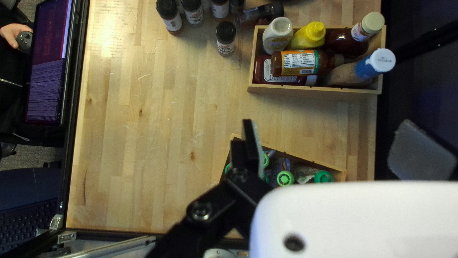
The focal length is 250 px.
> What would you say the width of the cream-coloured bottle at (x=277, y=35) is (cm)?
5.7 centimetres
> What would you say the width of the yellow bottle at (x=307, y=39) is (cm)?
4.5 centimetres
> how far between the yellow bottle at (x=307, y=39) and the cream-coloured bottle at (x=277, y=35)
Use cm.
6.5 centimetres
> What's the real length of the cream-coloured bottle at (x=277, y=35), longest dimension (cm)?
9.0 centimetres
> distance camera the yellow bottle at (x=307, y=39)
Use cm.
51.4 centimetres
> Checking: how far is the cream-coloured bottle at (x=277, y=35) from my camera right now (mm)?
505 millimetres
